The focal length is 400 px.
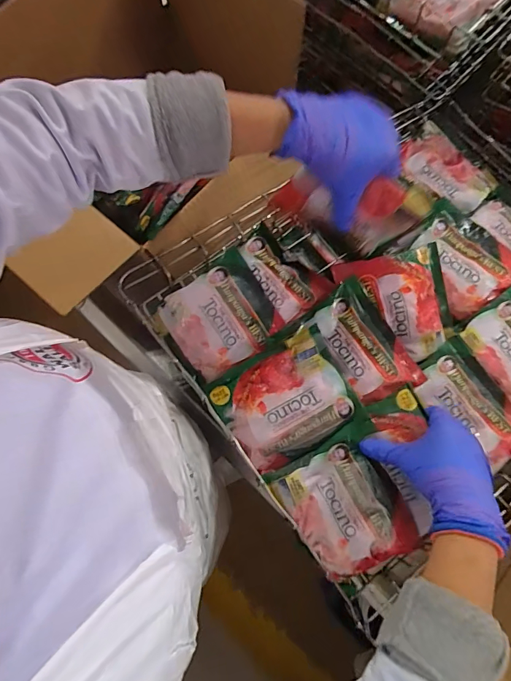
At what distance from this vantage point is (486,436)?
461mm

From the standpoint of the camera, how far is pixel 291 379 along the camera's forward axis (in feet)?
1.475

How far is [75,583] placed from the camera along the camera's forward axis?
197mm

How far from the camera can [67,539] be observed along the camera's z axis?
0.200m

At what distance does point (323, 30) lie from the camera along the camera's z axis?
60.0cm

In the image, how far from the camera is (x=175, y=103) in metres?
0.311

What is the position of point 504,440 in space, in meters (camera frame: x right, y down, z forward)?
(0.285, 0.114, 0.459)

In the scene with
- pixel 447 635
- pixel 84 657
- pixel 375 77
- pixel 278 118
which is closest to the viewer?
pixel 84 657

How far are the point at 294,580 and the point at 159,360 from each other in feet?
3.546

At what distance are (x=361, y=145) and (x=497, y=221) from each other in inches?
11.65

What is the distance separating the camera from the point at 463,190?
55.0 centimetres

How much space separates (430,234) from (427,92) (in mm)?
217

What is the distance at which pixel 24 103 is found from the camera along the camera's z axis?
0.930 feet

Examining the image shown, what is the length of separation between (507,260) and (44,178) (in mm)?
533

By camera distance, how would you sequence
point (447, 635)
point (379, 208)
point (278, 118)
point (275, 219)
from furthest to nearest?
point (275, 219)
point (379, 208)
point (278, 118)
point (447, 635)

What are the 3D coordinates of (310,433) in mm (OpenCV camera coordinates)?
(61, 101, 440)

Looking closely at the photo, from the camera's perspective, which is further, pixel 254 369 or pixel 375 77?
pixel 375 77

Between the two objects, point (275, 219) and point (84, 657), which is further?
point (275, 219)

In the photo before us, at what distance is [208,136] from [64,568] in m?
0.309

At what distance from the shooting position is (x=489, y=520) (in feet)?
1.064

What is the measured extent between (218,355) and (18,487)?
28.4 centimetres

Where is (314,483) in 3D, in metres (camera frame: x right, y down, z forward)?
(0.063, 0.154, 0.433)
